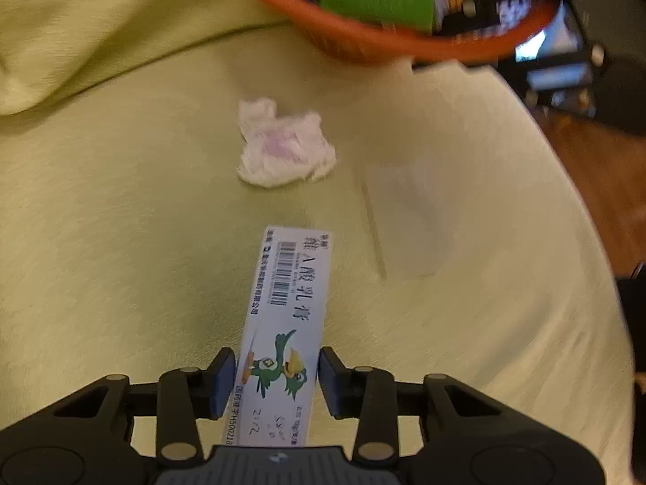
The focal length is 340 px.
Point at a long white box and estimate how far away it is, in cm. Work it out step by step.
Location: (286, 320)
Endpoints: (243, 333), (320, 344)
Size in the image = √((320 - 243)² + (344 - 333)²) = 78 px
True size ≈ 3.5 cm
Depth = focal length × true size / size in the image = 340 × 3.5 / 78 = 15.3 cm
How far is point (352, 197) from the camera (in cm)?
22.9
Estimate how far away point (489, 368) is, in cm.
20.5
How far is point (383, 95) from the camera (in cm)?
25.2
